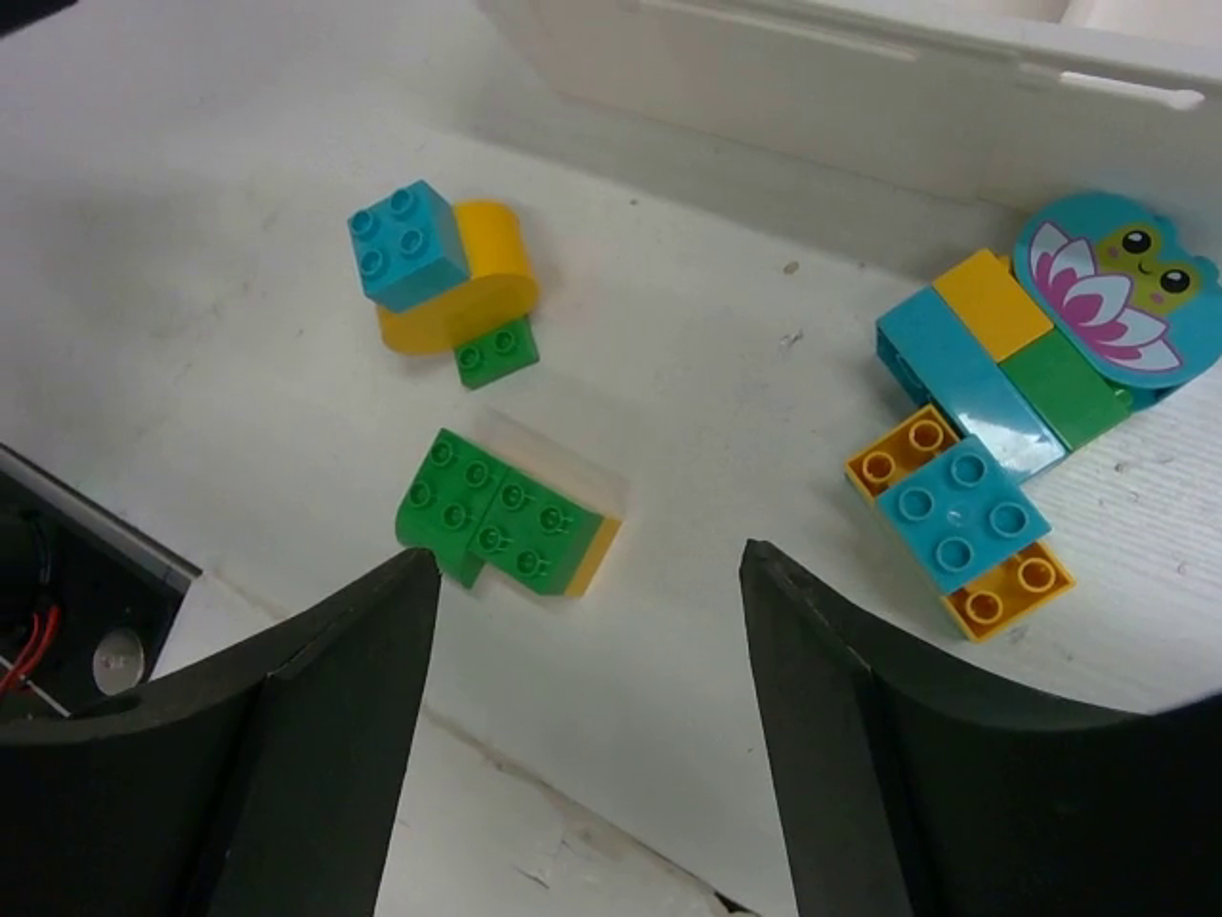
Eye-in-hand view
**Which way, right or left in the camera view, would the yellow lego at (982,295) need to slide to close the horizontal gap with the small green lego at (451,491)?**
left

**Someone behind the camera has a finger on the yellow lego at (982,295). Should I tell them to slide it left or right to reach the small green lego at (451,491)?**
left

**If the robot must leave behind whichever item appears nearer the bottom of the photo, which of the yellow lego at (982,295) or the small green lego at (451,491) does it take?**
the yellow lego

